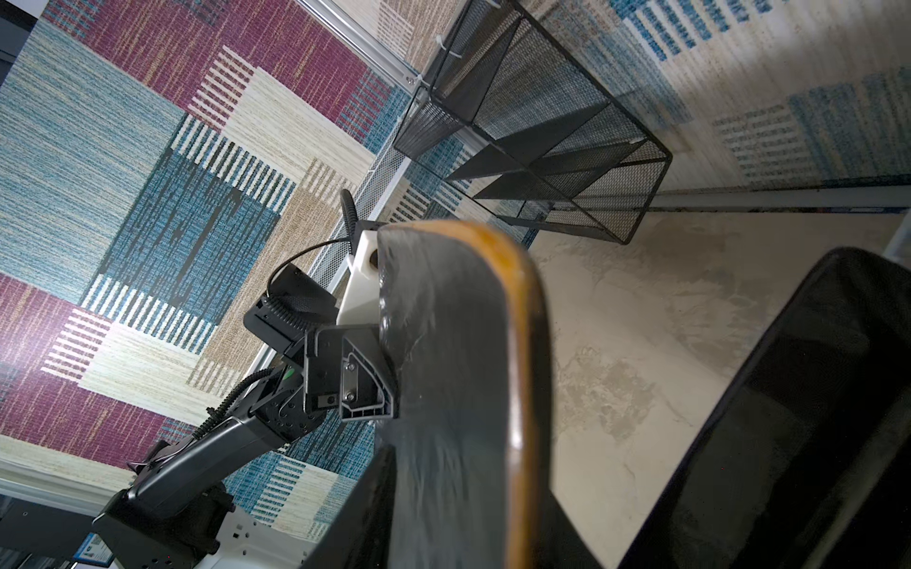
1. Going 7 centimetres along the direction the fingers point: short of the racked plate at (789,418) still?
Nope.
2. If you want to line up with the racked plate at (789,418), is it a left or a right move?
Right.
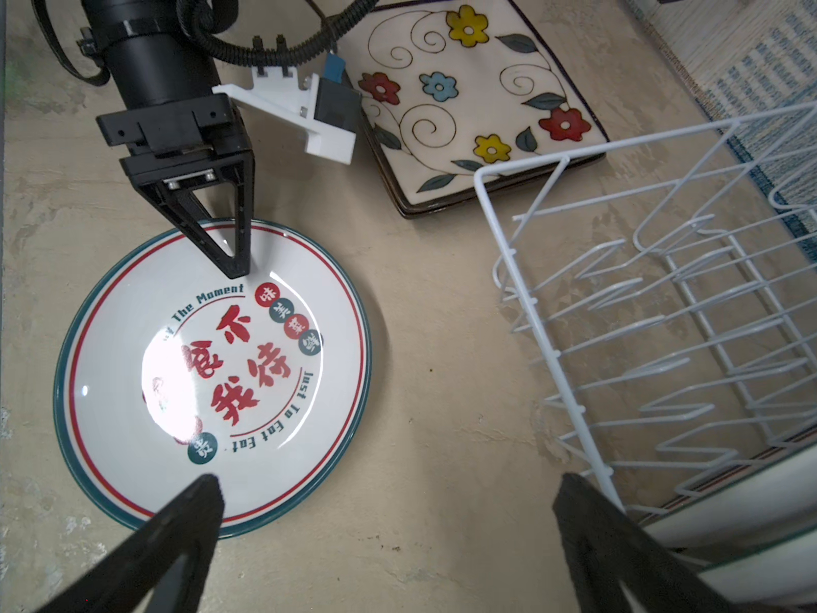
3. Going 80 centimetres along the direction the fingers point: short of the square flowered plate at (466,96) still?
Nope.
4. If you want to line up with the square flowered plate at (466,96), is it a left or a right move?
Right.
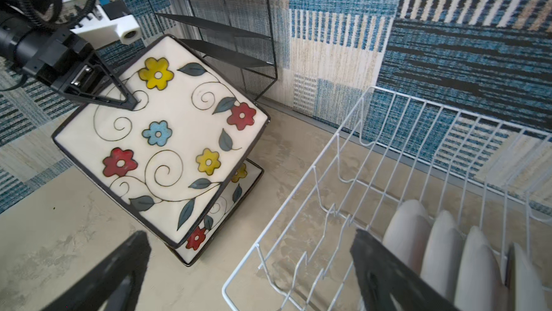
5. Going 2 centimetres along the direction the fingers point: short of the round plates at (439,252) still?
Yep.
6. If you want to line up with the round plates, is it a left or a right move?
Right.
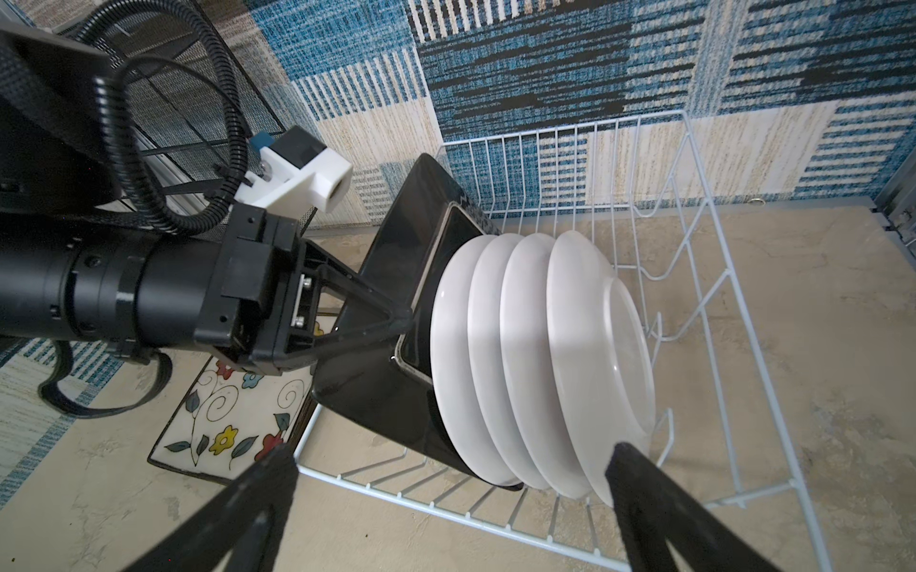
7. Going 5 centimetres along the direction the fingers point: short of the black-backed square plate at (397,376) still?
Yep.
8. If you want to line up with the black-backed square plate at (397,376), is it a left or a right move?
Left.
